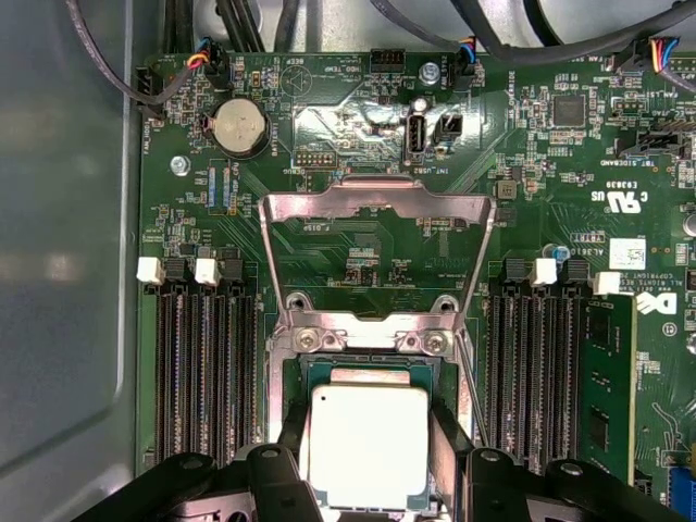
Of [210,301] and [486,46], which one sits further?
[210,301]

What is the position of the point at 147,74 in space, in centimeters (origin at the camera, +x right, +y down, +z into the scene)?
(-7.3, -7.2, 15.8)

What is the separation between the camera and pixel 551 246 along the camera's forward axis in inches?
6.30

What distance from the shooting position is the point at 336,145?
164 millimetres

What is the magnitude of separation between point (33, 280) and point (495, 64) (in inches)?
6.66

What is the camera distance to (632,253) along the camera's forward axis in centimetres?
15.9

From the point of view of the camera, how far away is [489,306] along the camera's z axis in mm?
160

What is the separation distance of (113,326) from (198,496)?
87mm

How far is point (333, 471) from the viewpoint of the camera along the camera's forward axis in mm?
155

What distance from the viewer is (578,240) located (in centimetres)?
16.0

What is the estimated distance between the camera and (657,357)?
0.159 metres

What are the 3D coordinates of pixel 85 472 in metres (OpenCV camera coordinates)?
(-0.087, 0.068, 0.142)

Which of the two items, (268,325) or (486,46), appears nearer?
(486,46)

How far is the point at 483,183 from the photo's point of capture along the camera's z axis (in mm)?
161

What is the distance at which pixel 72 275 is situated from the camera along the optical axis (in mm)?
133

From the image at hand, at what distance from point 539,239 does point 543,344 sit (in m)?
0.039

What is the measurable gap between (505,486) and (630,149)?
13.1cm

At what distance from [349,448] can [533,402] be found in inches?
2.74

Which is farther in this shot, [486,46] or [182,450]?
[182,450]

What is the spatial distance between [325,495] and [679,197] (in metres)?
0.170

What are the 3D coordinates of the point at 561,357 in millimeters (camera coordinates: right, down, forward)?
(79, 32, 156)
